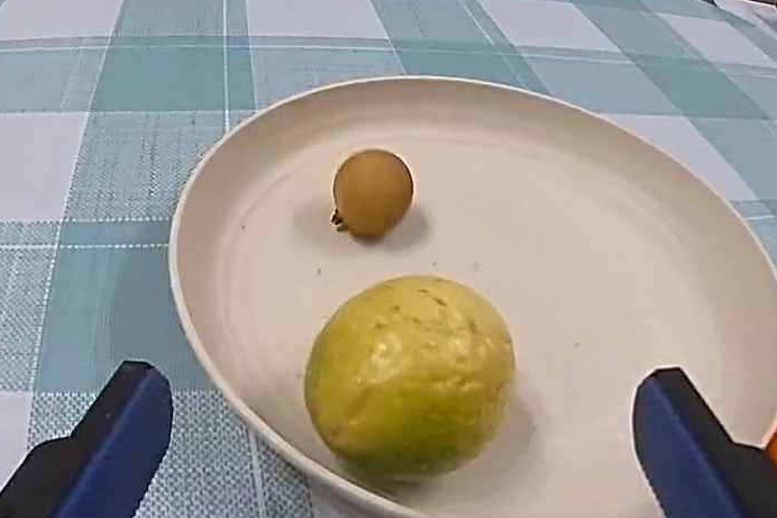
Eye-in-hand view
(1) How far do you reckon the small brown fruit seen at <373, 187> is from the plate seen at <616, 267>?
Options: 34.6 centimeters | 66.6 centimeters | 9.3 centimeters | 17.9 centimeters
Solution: 9.3 centimeters
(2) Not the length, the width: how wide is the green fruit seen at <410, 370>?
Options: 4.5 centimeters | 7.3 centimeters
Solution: 4.5 centimeters
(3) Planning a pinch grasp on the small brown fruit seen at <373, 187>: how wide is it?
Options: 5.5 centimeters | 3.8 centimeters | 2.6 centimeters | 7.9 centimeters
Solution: 2.6 centimeters
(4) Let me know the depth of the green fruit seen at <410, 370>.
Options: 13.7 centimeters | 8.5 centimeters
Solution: 13.7 centimeters
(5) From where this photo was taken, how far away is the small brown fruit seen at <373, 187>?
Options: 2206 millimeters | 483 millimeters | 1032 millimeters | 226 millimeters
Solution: 226 millimeters
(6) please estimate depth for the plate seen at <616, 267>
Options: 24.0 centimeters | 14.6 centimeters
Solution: 24.0 centimeters
